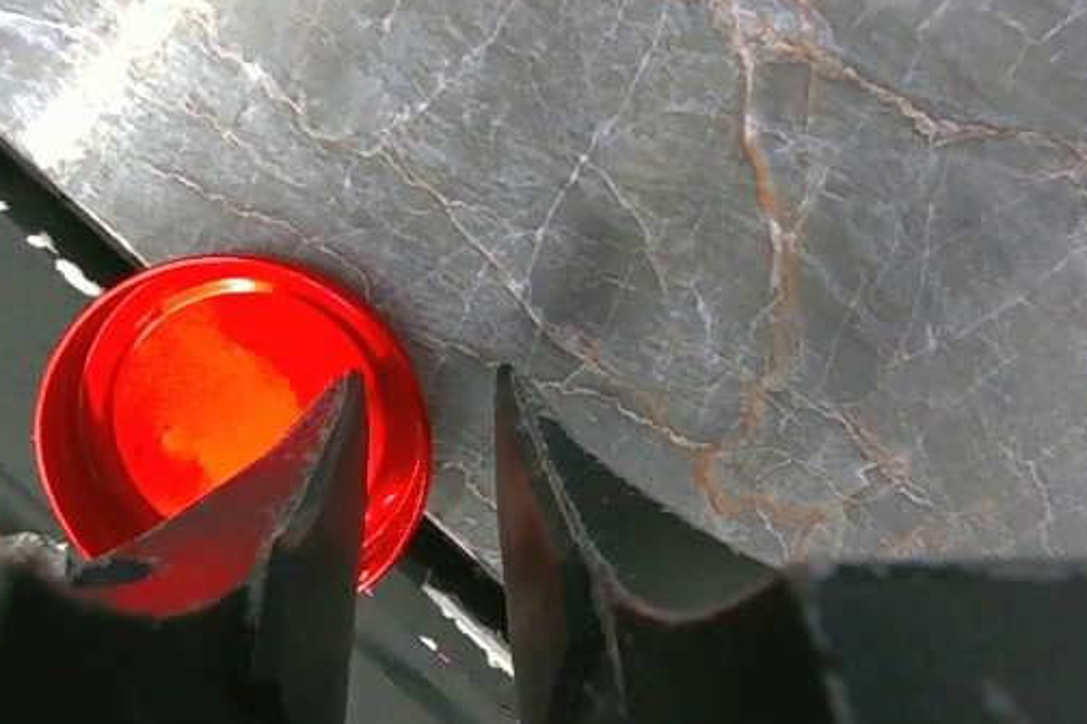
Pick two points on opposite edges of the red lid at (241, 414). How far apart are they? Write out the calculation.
Real size ≈ 6.5 cm
Endpoints: (39, 390), (429, 437)
Apparent size = √((429 − 39)² + (437 − 390)²) = 393 px
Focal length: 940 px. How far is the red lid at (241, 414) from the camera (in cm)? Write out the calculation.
Depth = focal length × real size / apparent size = 940 × 6.5 / 393 = 15.5 cm
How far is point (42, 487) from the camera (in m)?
0.169
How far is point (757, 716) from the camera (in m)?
0.040
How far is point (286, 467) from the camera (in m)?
0.105
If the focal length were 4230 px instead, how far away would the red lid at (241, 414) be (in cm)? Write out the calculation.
Depth = focal length × real size / apparent size = 4230 × 6.5 / 393 = 70.0 cm
